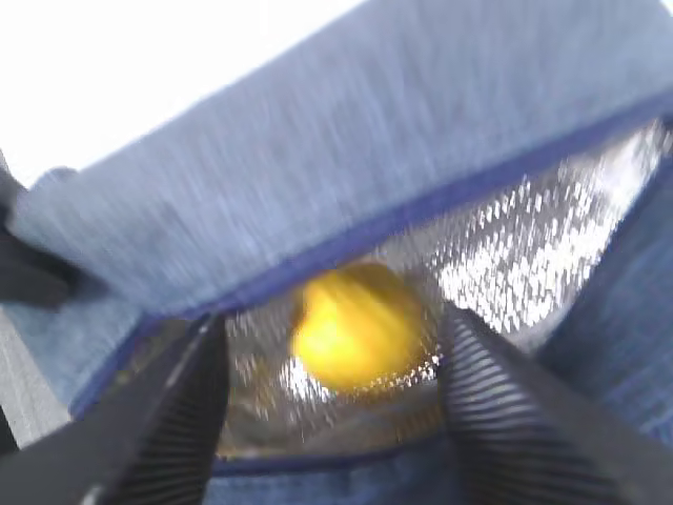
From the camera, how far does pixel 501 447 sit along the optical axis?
8.6cm

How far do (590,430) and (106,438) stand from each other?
0.067 meters

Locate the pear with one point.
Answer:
[357,326]

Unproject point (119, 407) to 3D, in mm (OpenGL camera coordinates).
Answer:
(-34, -27, -80)

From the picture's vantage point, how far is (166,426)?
0.079 meters

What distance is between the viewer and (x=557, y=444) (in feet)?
0.238

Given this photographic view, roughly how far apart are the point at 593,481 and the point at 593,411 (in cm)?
1.5

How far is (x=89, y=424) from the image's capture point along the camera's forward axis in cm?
7.5

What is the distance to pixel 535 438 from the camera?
7.8 cm

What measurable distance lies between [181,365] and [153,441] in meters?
0.021

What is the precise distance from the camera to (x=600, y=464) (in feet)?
0.213

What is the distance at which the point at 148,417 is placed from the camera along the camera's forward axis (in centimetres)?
7.7

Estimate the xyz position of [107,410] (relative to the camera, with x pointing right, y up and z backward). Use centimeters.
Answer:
(-3.5, -2.7, -7.9)

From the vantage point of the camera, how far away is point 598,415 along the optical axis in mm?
77
